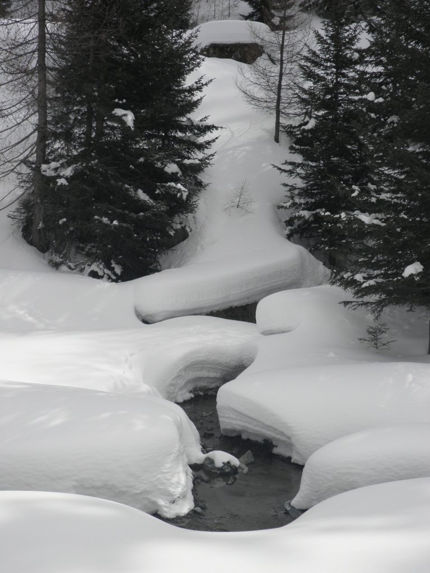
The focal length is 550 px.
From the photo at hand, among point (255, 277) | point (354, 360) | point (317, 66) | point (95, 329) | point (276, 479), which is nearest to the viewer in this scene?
point (276, 479)

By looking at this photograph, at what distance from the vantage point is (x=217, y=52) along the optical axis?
25281 mm

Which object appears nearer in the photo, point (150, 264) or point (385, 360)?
point (385, 360)

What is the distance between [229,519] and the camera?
245 inches

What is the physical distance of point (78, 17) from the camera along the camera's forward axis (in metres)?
14.0

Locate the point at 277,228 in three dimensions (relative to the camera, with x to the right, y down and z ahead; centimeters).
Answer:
(194, -181, 1684)

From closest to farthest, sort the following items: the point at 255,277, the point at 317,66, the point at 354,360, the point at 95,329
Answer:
the point at 354,360
the point at 95,329
the point at 255,277
the point at 317,66

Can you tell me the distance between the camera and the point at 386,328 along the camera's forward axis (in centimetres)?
1099

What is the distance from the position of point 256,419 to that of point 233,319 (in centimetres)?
538

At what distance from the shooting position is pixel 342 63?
16.3m

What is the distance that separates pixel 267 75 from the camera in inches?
787

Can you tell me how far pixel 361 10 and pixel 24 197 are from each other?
14.1 metres

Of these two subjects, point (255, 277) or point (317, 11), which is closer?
point (255, 277)

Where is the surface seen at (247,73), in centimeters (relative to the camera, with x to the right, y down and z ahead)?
(139, -918, 2350)

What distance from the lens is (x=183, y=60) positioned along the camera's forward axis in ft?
48.8

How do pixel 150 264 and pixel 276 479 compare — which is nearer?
pixel 276 479

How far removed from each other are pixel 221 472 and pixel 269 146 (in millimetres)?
14929

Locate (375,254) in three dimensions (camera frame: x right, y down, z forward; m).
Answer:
(2.81, -0.55, 9.53)

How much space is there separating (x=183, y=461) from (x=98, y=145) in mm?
10001

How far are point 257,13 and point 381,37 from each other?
2164cm

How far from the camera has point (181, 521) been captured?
6.06 m

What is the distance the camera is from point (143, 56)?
14359 millimetres

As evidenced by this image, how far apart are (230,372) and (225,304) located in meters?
2.66
